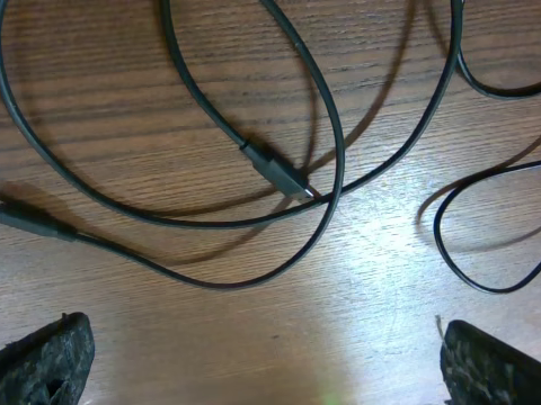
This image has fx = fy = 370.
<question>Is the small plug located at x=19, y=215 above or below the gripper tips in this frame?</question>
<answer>In the frame, the small plug located at x=19, y=215 is above the gripper tips.</answer>
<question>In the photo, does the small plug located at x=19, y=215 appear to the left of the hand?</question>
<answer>Yep</answer>
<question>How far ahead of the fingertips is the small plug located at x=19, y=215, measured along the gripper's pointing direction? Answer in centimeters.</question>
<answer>It's 7.8 cm.</answer>
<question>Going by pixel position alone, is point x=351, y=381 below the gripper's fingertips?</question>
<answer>Yep.</answer>
